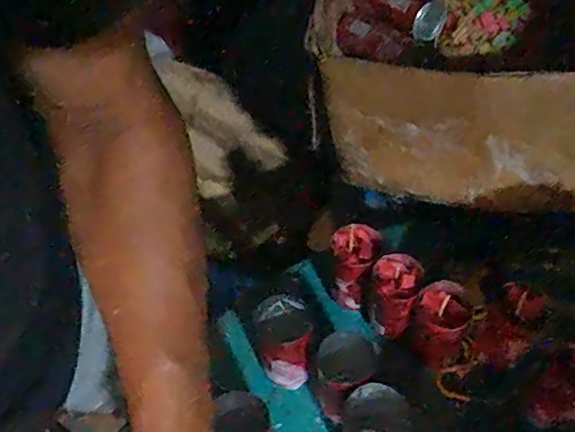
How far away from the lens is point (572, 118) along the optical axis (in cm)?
50.6

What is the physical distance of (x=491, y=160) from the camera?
589mm

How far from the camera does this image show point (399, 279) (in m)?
0.530

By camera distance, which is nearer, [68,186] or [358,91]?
[68,186]

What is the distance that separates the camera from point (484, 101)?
0.542 m

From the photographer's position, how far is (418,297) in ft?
1.683

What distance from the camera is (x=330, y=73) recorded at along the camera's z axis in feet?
1.982

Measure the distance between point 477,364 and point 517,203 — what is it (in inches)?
7.66

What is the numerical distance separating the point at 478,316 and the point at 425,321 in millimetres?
50

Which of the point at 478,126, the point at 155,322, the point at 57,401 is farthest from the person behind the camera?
the point at 478,126

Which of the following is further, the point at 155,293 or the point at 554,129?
the point at 554,129

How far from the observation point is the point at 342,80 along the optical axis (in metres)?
0.603

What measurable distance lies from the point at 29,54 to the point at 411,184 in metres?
0.438

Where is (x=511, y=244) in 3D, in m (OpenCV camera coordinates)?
(0.263, 0.032, 0.620)

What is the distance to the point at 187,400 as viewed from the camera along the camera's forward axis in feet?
1.184

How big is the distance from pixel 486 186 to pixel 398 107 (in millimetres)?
134

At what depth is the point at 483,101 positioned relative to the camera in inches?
21.43

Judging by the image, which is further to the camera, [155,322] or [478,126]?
[478,126]

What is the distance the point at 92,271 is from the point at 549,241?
474mm

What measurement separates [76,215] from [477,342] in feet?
1.202

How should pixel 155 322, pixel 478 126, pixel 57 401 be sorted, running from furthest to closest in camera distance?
pixel 478 126 > pixel 57 401 > pixel 155 322

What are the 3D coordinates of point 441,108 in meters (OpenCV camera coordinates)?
(0.162, -0.113, 0.576)

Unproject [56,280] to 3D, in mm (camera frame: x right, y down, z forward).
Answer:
(-177, 51, 449)
